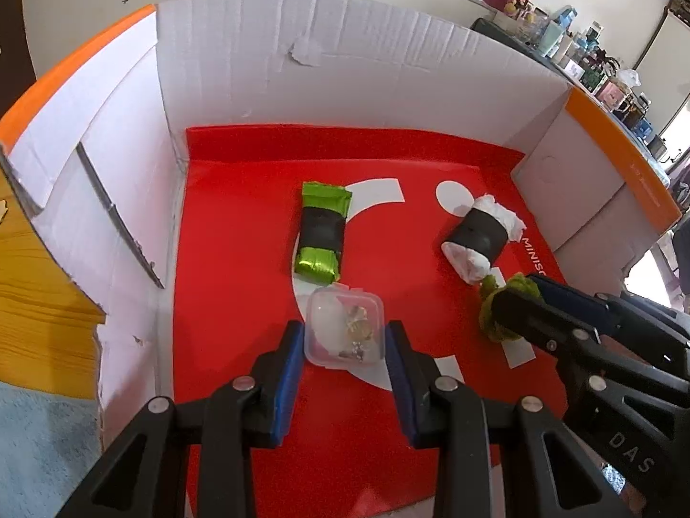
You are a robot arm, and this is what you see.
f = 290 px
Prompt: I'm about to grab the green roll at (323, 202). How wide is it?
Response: 2.2 centimetres

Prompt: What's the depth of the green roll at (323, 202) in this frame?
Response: 15.5 centimetres

